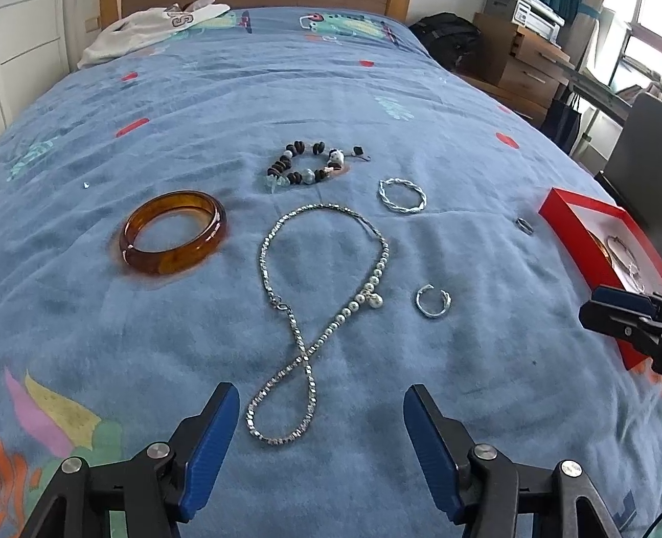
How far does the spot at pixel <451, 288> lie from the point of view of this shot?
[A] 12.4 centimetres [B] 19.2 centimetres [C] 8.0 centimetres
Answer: [B]
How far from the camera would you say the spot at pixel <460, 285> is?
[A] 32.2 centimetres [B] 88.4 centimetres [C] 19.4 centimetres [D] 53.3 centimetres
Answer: [C]
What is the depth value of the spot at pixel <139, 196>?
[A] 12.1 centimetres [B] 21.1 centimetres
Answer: [B]
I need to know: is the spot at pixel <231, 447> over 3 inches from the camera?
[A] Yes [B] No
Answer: [A]
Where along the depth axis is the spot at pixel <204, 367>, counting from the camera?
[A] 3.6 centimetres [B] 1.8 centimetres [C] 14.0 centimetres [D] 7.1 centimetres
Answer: [C]
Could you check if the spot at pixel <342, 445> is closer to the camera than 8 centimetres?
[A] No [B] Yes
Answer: [A]
